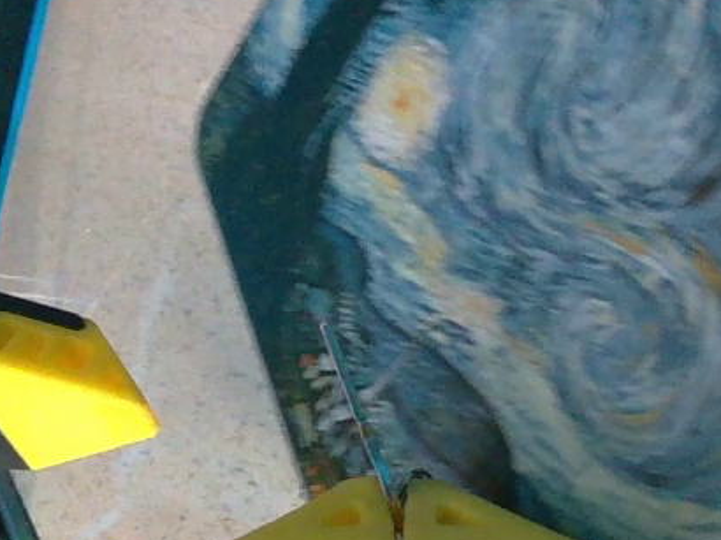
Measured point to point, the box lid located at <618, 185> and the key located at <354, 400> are 6.0 centimetres apart.
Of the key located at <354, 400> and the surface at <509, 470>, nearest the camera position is the surface at <509, 470>.
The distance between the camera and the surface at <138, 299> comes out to 38.0 centimetres.
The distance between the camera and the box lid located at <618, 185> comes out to 8.8 centimetres.
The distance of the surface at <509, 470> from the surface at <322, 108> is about 8.0 centimetres.
